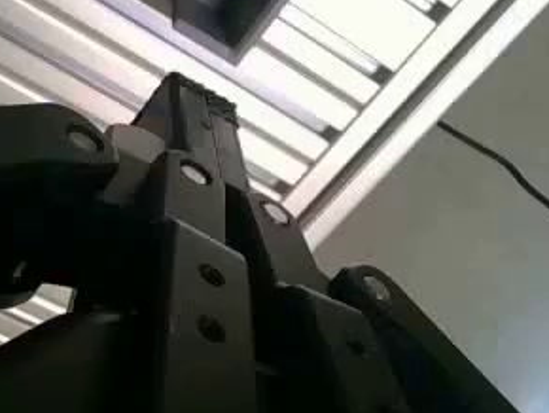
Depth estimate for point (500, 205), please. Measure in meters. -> 1.537 meters
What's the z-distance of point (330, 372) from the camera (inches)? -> 3.4 inches
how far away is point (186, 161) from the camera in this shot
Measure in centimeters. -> 11.8 centimeters
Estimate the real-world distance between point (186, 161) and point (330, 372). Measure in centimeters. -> 4.5 centimeters
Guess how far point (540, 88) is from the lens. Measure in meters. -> 1.383 meters
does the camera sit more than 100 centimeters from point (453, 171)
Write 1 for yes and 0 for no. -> 1
